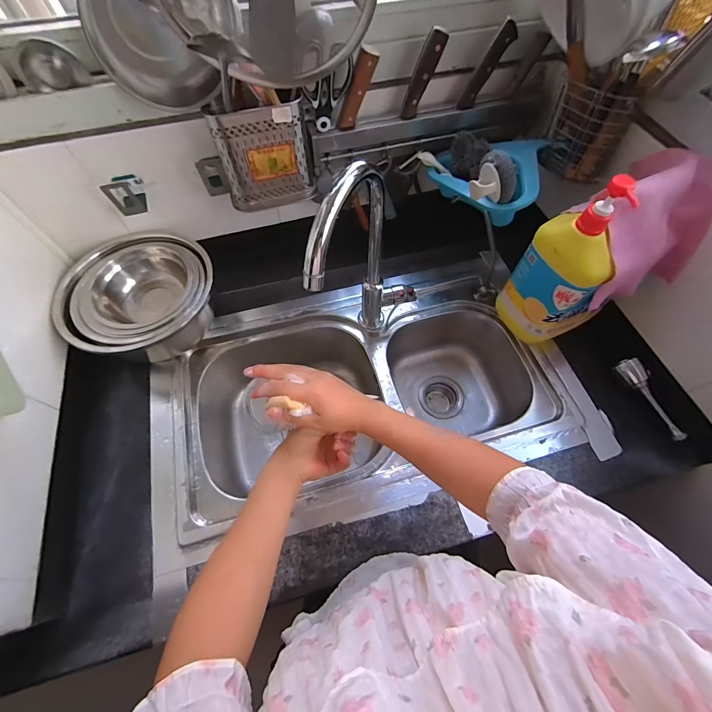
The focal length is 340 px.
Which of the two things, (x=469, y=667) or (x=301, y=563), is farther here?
(x=301, y=563)

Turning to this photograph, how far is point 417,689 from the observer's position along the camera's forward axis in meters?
0.22

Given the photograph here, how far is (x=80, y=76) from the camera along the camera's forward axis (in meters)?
0.49

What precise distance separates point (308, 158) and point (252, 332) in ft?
1.16

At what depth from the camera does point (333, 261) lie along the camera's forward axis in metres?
0.88

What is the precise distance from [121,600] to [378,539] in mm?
383

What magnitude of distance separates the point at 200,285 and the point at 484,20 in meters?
0.68

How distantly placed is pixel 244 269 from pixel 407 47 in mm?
536

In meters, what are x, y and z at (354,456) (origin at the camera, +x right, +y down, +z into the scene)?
(-0.004, 0.230, 0.777)

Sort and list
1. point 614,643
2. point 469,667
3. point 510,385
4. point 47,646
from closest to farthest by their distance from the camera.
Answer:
point 614,643
point 469,667
point 47,646
point 510,385

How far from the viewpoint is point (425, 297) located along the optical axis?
76.9 centimetres

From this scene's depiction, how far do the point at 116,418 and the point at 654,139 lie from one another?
101.9 cm

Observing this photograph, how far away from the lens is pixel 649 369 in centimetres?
62.2

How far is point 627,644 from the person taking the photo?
0.555 feet

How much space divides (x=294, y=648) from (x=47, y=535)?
0.43 m

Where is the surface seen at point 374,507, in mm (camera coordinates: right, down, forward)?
(30, 249, 563)

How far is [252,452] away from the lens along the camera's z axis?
0.78m

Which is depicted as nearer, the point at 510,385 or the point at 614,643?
the point at 614,643

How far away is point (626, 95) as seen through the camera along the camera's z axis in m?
0.53

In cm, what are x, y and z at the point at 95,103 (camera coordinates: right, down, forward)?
(-39.5, -38.2, 51.7)

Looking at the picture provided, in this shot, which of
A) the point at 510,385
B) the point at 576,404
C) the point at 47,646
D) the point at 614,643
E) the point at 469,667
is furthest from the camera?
the point at 510,385

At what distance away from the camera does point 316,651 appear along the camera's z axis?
0.887ft
